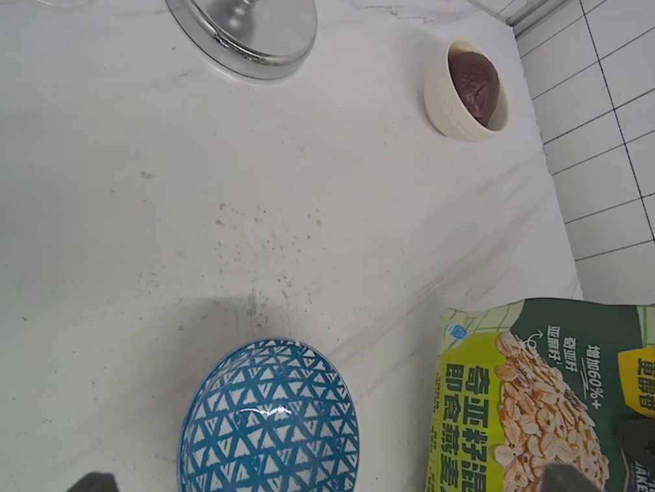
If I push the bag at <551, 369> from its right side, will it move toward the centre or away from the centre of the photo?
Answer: Toward the centre
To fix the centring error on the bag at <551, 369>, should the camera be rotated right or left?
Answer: Right
